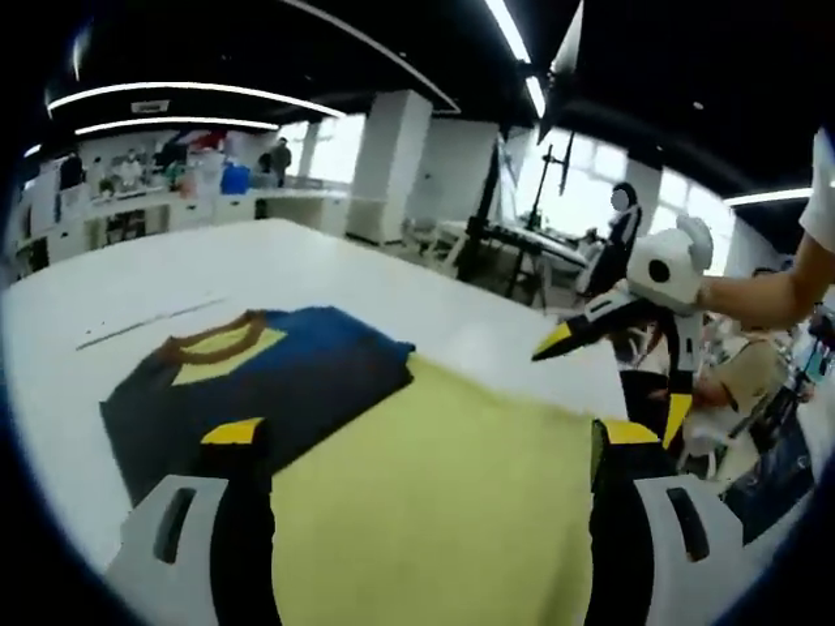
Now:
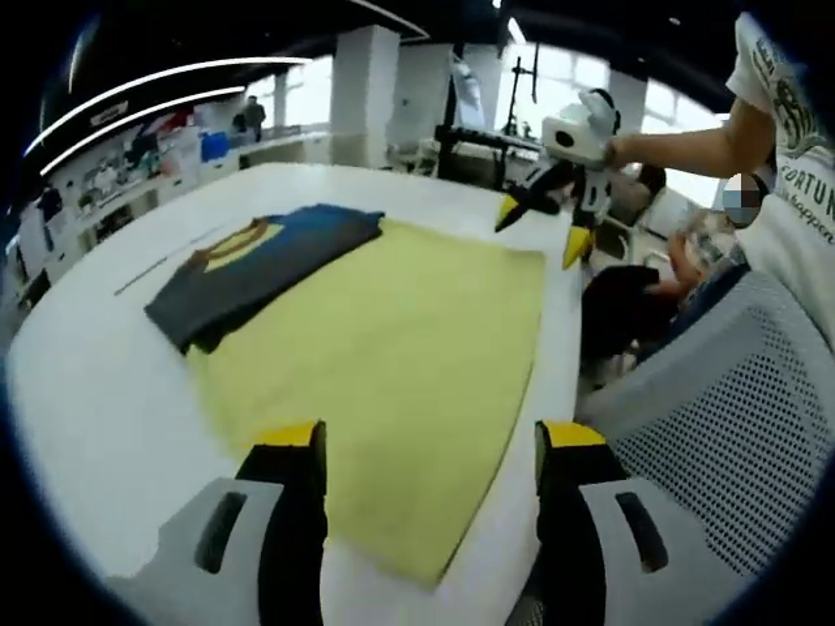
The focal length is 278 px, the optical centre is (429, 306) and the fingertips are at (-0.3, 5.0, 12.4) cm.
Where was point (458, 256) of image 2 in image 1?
[508, 427]
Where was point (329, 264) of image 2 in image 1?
[340, 429]
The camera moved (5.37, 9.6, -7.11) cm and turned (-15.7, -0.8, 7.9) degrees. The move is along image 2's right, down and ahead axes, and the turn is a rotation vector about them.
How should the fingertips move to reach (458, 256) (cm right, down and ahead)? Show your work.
Match in image 1: (508, 427)
Lens distortion: too large to triangulate
Depth ≈ 33.1 cm
Right of the camera = (x − centre x) × depth / focal length = (458 − 429) × 33.1 / 278 = 3.5 cm
Down from the camera = (y − centre y) × depth / focal length = (256 − 306) × 33.1 / 278 = -6.0 cm
From the fingertips = (right, down, depth) − fingertips = (3.5, -6.0, 33.1) − (-0.3, 5.0, 12.4) = (3.8, -11.0, 20.7) cm
Between the fingers? no
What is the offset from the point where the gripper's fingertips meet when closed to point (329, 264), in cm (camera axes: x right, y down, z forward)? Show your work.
Match in image 1: (340, 429)
Lens distortion: too large to triangulate
Depth ≈ 29.3 cm
Right of the camera ≈ -11.2 cm
Down from the camera ≈ -4.7 cm
From the fingertips = (right, down, depth) − fingertips = (-11.2, -4.7, 29.3) − (-0.3, 5.0, 12.4) = (-10.9, -9.7, 16.9) cm
Between the fingers? no
